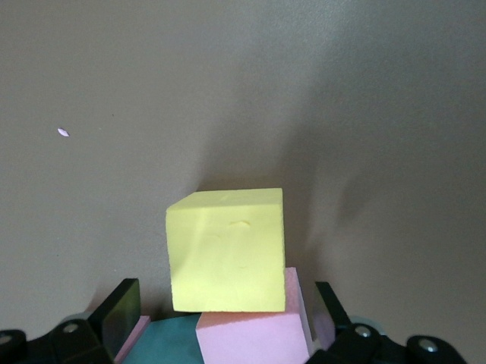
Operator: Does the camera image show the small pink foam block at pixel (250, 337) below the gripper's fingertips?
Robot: yes
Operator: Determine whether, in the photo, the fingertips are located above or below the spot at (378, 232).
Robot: below
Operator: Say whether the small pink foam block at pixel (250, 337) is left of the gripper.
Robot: no
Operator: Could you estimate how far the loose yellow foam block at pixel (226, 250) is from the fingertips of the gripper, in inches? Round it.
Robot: 1
